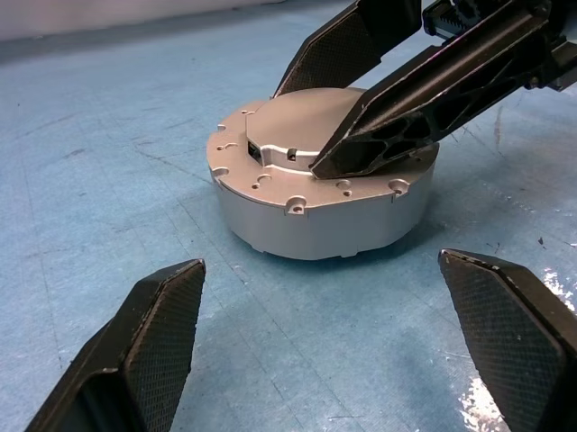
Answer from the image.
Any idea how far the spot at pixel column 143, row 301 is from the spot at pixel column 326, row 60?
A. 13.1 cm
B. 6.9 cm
A. 13.1 cm

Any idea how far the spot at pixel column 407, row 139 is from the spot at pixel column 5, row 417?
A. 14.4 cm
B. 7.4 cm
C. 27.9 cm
A. 14.4 cm

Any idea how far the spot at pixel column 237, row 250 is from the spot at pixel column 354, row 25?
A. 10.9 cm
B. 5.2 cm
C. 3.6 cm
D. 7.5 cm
A. 10.9 cm

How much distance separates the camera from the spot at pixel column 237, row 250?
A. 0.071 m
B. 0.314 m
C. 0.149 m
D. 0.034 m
C. 0.149 m

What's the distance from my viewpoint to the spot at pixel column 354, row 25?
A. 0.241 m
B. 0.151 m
B. 0.151 m

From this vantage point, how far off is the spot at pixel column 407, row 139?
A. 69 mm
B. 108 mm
B. 108 mm

